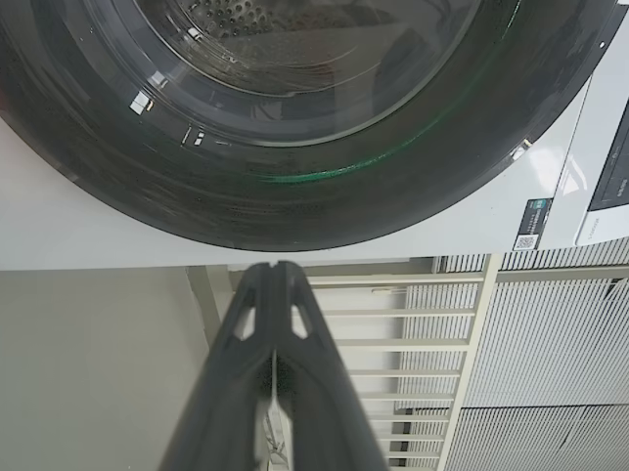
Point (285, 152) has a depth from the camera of 41.8 cm.
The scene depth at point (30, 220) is 45.0 cm.
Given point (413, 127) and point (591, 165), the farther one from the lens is point (591, 165).
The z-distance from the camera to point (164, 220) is 41.9 cm.
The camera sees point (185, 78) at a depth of 40.3 cm.
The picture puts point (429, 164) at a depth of 39.6 cm.
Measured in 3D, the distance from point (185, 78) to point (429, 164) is 22.1 cm.
